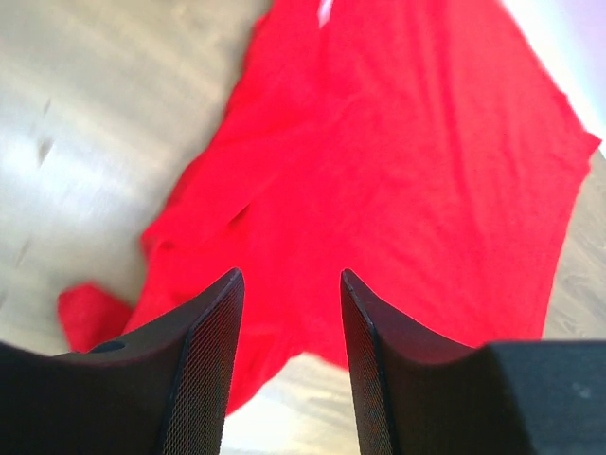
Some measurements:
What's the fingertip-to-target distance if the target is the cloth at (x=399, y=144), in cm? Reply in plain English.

26 cm in a straight line.

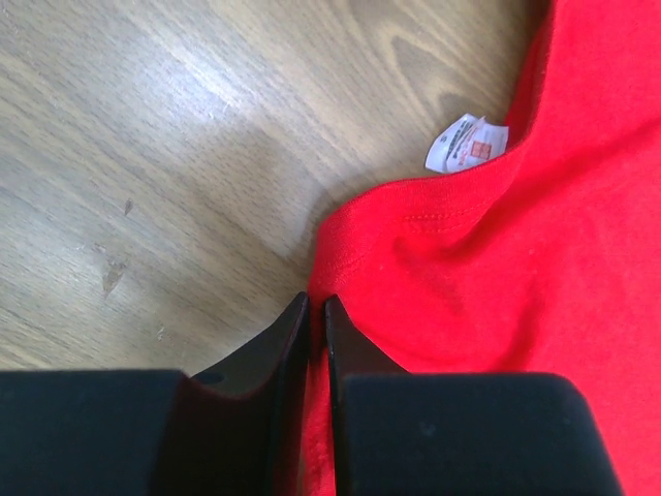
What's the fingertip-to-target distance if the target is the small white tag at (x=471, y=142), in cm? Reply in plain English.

9 cm in a straight line.

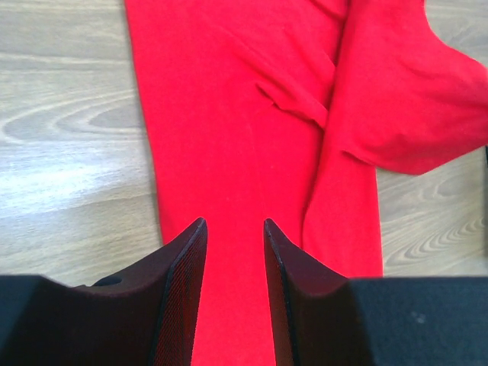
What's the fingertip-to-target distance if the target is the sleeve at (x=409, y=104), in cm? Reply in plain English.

29 cm in a straight line.

